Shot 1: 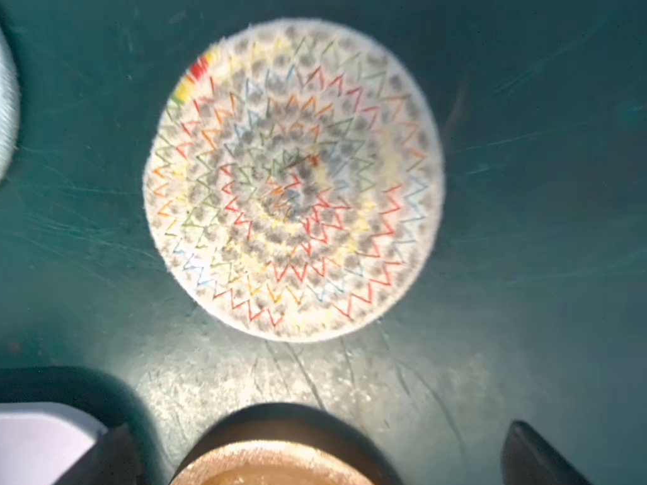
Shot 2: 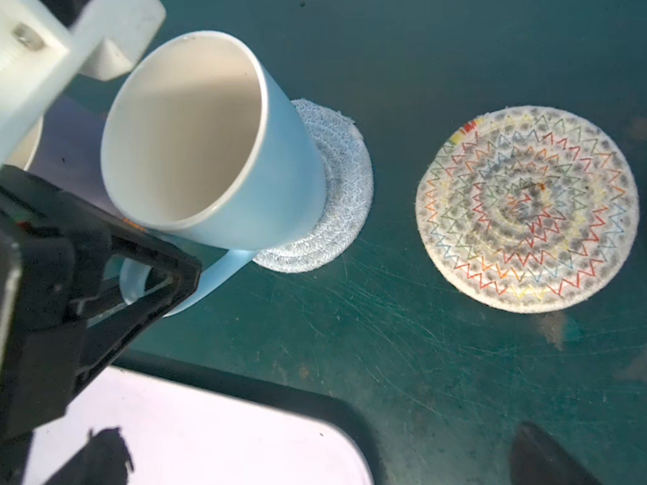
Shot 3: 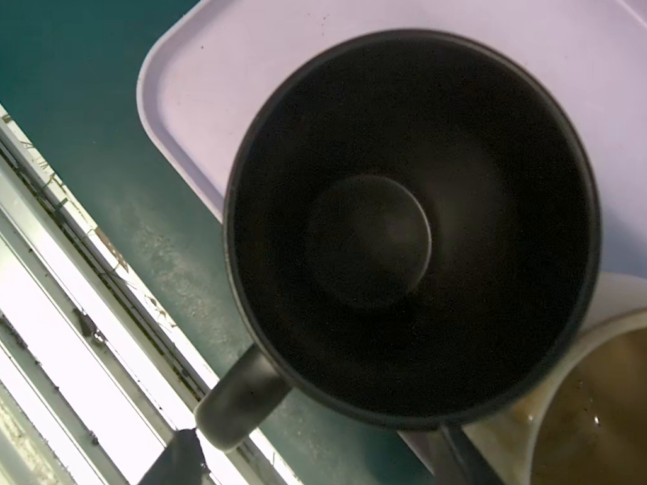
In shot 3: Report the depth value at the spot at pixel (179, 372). approximately 20.0 cm
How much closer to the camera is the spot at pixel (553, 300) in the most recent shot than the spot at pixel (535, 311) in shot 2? 10.6 cm
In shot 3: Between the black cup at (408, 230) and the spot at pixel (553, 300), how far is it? approximately 8.3 cm
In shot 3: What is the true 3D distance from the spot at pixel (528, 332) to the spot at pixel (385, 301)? approximately 8.1 cm
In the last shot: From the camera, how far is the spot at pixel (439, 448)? approximately 9.6 cm
